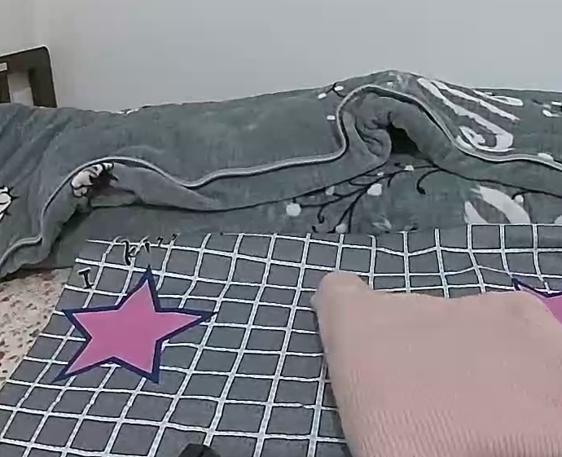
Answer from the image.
The spot at pixel (371, 296) — depth in cm? 48.0cm
The spot at pixel (379, 423) and the spot at pixel (104, 19): which of them is farther from the lens? the spot at pixel (104, 19)
whats closer to the camera the spot at pixel (151, 313) or the spot at pixel (250, 173) the spot at pixel (151, 313)
I'm trying to figure out how much farther back the spot at pixel (107, 254) is than the spot at pixel (556, 282). Any idea in cm? 8.5cm
